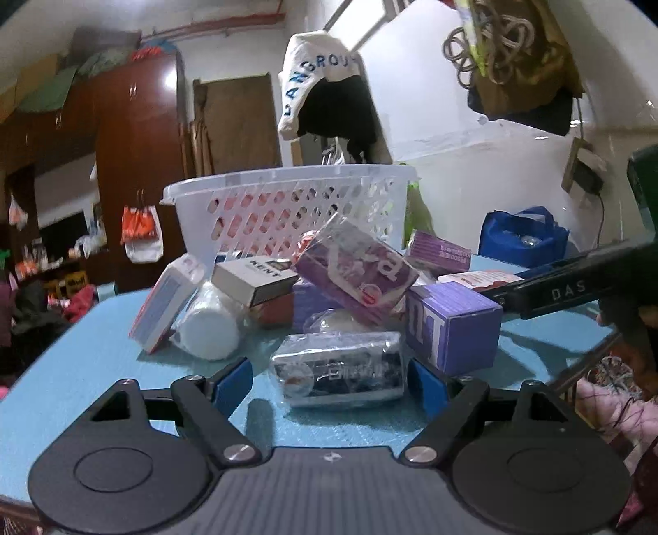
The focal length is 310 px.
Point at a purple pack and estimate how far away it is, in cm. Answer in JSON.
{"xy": [354, 272], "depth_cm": 18.5}
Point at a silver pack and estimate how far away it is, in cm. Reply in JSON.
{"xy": [339, 368], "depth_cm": 14.1}
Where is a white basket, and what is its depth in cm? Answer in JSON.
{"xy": [287, 206], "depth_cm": 29.7}
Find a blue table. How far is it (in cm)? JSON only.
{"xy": [94, 354], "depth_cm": 21.1}
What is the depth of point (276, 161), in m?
2.839
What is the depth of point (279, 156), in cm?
284.3
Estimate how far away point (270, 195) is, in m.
0.286
